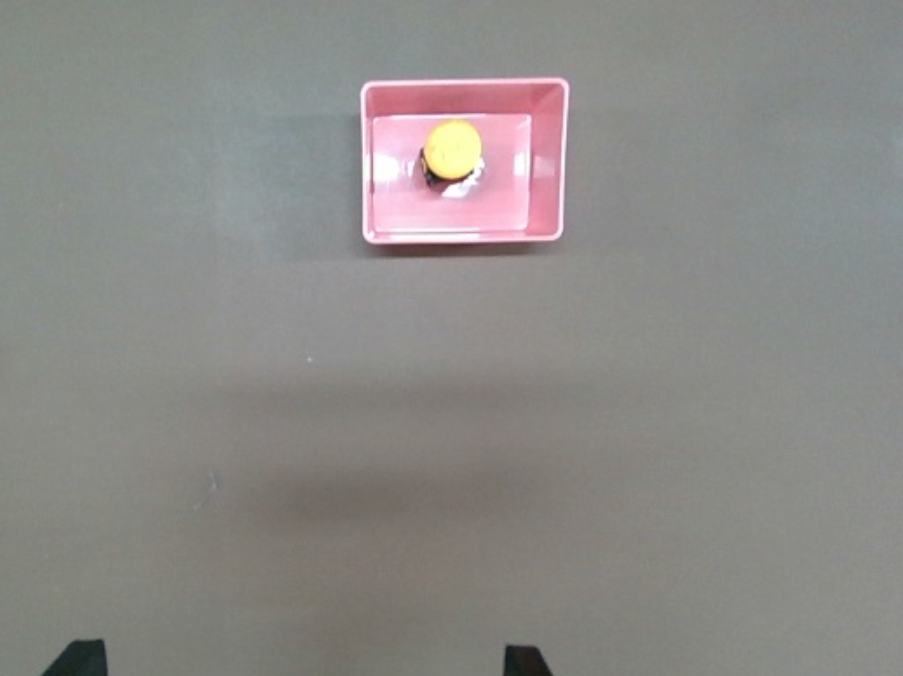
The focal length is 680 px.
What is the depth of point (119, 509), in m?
0.606
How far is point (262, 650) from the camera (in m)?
0.638
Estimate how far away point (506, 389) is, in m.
0.581
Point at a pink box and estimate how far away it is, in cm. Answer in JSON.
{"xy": [513, 204], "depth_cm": 54.5}
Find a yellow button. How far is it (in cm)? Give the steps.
Position in the image: (450, 152)
Opposite edges: (452, 121), (452, 178)
Apparent size = 178 - 121 = 57 px
True size: about 3.7 cm
Depth = focal length * true size / apparent size = 680 * 3.7 / 57 = 44.1 cm
